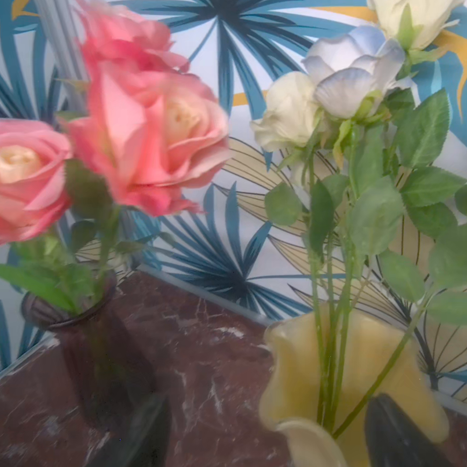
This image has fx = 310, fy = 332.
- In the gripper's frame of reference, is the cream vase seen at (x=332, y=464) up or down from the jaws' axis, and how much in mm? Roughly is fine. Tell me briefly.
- Roughly 145 millimeters down.
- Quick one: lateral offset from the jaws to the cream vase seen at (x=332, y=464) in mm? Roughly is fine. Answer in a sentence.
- It's 46 millimeters to the right.
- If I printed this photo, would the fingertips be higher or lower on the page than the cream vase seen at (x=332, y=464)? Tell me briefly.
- The fingertips are higher in the photo.
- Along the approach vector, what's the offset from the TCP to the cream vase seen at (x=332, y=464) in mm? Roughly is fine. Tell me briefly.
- Still 64 millimeters.
